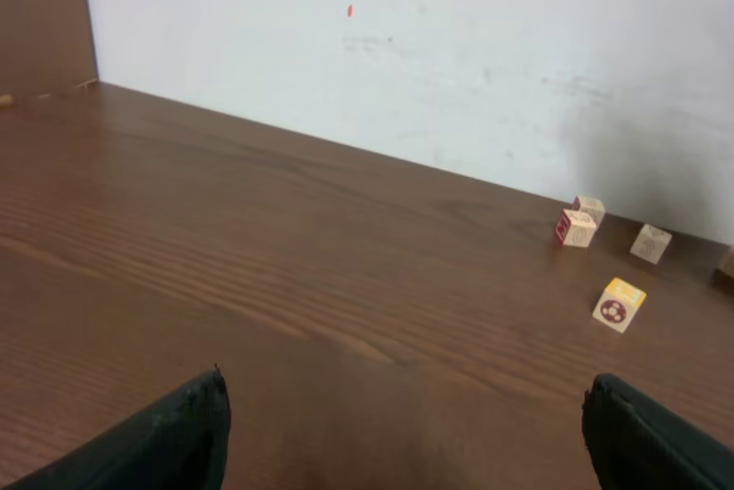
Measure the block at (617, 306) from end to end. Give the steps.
Real size ≈ 3.9 cm
Opposite edges: (607, 324), (630, 285)
Size in the image = √((630 - 607)² + (324 - 285)²) = 45 px
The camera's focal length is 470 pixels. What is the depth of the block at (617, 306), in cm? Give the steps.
Distance = focal length · real size / size in the image = 470 · 3.9 / 45 = 40.7 cm
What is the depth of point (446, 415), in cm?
29.8
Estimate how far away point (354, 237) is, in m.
0.449
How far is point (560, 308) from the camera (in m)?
0.417
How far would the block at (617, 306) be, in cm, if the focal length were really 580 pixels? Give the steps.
Distance = focal length · real size / size in the image = 580 · 3.9 / 45 = 50.3 cm
